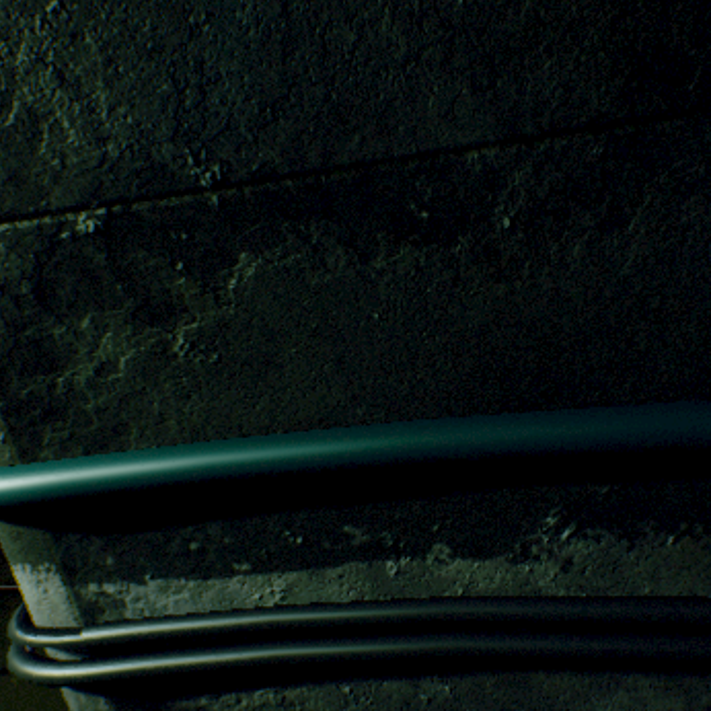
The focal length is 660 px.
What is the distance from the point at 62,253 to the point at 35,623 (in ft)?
3.73

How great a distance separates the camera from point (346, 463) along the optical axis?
4.89 ft

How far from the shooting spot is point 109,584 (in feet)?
6.25

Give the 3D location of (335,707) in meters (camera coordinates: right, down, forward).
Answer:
(-0.04, 1.00, 1.88)

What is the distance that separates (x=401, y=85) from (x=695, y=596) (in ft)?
4.28

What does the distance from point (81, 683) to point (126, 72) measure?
1.56 meters

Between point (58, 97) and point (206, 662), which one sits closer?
point (58, 97)

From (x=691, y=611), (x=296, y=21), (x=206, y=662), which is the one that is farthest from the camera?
(x=206, y=662)

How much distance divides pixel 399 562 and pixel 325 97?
112 cm

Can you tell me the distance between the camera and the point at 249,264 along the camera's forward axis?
1.51 metres

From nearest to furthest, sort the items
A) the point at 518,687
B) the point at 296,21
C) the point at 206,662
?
the point at 296,21, the point at 518,687, the point at 206,662

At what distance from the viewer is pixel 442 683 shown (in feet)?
5.82

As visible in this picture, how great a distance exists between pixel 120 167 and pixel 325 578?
110 centimetres

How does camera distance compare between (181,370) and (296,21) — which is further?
(181,370)

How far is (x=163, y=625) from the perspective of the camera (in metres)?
1.85

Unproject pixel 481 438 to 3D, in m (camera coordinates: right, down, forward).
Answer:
(0.28, 0.18, 1.39)

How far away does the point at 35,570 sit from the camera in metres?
1.94

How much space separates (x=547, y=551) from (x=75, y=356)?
1.23 metres

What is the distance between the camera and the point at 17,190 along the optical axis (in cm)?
153

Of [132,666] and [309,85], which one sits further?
[132,666]

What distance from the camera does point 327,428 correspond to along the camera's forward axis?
1583 mm

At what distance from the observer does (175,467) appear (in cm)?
161

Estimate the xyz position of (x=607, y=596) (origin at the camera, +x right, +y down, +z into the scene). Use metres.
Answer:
(0.61, 0.59, 1.51)
